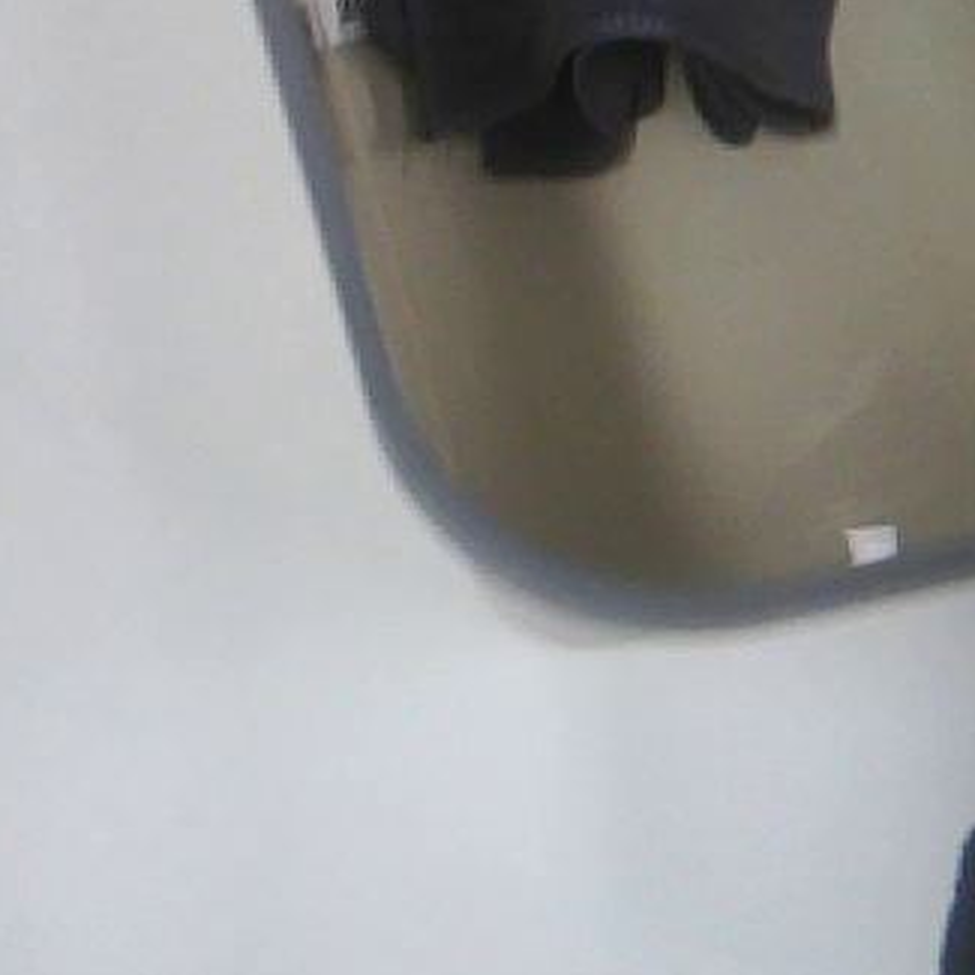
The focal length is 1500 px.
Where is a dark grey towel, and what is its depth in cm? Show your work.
Position in the image: (610, 16)
Opposite edges: (367, 36), (829, 36)
Apparent size = 829 - 367 = 462 px
Physical size ~ 13.0 cm
Distance from the camera = focal length * physical size / apparent size = 1500 * 13.0 / 462 = 42.2 cm
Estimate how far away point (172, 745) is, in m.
0.422
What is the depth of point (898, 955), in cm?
40.5
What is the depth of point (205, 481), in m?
0.432
